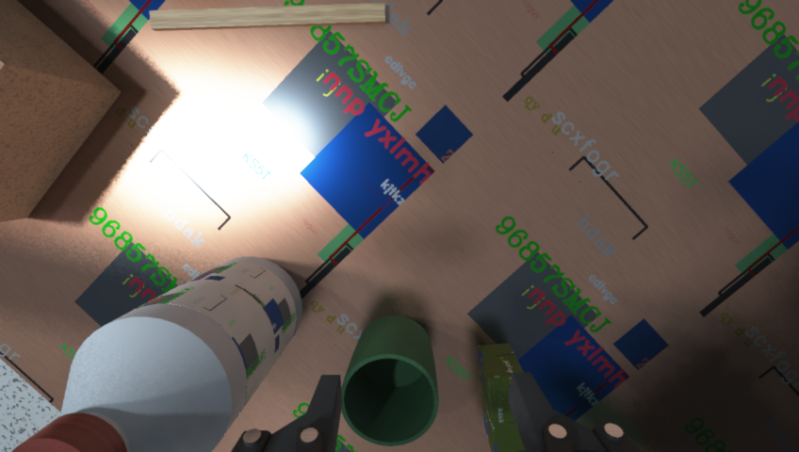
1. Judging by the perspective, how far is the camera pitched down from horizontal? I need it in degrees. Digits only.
81
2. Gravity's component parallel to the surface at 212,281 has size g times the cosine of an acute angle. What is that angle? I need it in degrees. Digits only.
0
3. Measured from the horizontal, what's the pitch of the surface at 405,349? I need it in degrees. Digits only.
90
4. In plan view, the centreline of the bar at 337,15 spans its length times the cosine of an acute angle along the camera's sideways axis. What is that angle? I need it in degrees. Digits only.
1
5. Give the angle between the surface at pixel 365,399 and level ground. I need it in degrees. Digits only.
89
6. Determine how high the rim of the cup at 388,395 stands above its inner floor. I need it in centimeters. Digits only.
5.5
